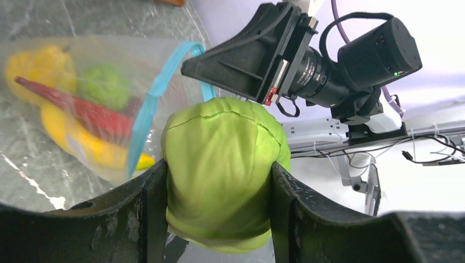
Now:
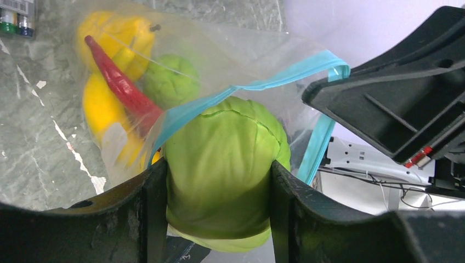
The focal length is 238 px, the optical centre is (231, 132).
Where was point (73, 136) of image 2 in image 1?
[25, 165]
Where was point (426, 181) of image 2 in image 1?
[345, 136]
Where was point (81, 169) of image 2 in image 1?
[38, 192]
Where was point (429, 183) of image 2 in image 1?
[347, 137]
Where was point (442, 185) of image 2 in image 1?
[355, 136]
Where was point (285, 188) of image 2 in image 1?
on the gripper
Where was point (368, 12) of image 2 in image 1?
hidden
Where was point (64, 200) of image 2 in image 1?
hidden
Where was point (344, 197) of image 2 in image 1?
[309, 180]
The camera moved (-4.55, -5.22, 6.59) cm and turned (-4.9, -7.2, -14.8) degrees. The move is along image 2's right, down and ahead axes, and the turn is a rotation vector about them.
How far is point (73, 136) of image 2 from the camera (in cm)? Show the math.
In image 1: (25, 165)
Lens distortion: small
With the camera's turn undone = (25, 165) rotated by (4.9, 7.2, 14.8) degrees = (73, 98)
Parallax in y = 98 - 136 = -38 px
Pixels from centre = 98 - 132 = -34 px
Depth = (focal length * move down - pixels from centre * move ahead) / parallax = (238 * (-5.22) - (-34) * 6.59) / (-38) = (-1242.36 - (-224.06)) / (-38) = -1018.3 / (-38) = 26.8 cm
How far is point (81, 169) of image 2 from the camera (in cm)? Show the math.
In image 1: (38, 192)
Lens distortion: small
With the camera's turn undone = (38, 192) rotated by (4.9, 7.2, 14.8) degrees = (79, 124)
Parallax in y = 124 - 169 = -45 px
Pixels from centre = 124 - 132 = -8 px
Depth = (focal length * move down - pixels from centre * move ahead) / parallax = (238 * (-5.22) - (-8) * 6.59) / (-45) = (-1242.36 - (-52.72)) / (-45) = -1189.64 / (-45) = 26.4 cm
